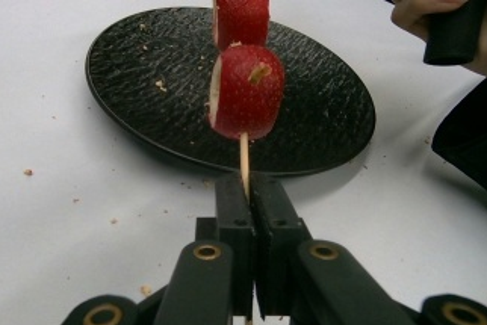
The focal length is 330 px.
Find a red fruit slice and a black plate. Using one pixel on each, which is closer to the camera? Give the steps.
Red fruit slice: at (247, 82), depth ≈ 9.0 cm
Black plate: at (155, 47), depth ≈ 25.9 cm
Depths: 9.0 < 25.9
Closer to the camera: red fruit slice
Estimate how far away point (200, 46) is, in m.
0.277
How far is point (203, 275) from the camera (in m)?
0.064
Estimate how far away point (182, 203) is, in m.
0.180
